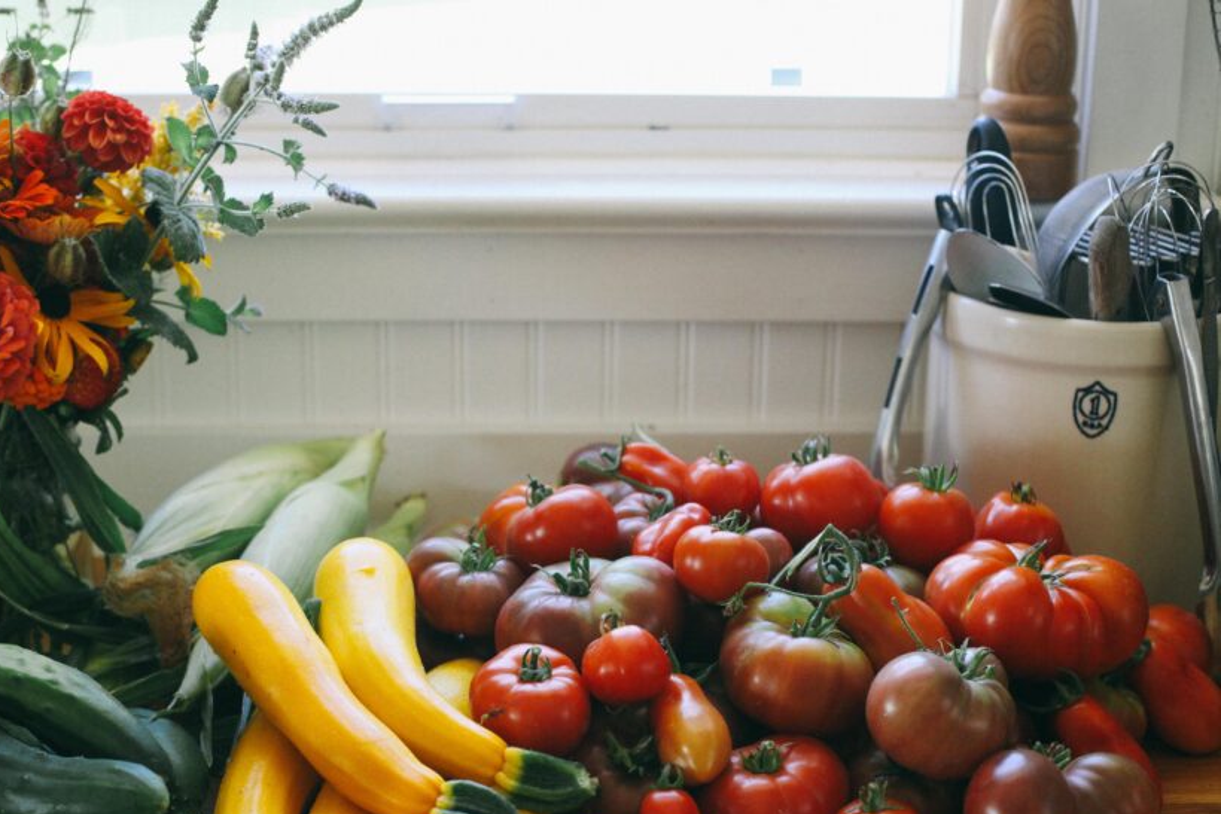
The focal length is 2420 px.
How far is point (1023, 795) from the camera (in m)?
1.198
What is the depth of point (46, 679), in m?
1.217
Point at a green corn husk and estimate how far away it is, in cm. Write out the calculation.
Location: (298, 545)
Endpoints: (170, 712), (381, 432)
Size in pixels = sqrt((381 - 170)**2 + (712 - 432)**2) = 351 px
Physical size ~ 21.2 cm
Depth = focal length * physical size / size in pixels = 2420 * 21.2 / 351 = 146.2 cm
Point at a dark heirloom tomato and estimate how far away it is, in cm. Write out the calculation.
Location: (1041, 609)
Endpoints: (925, 585), (1145, 630)
Size in pixels = sqrt((1145 - 925)**2 + (630 - 585)**2) = 225 px
Physical size ~ 12.0 cm
Depth = focal length * physical size / size in pixels = 2420 * 12.0 / 225 = 129.1 cm
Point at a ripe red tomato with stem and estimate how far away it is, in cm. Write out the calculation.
Location: (532, 698)
Endpoints: (475, 671), (585, 726)
Size in pixels = sqrt((585 - 475)**2 + (726 - 671)**2) = 123 px
Physical size ~ 6.4 cm
Depth = focal length * physical size / size in pixels = 2420 * 6.4 / 123 = 125.9 cm
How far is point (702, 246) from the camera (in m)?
1.615
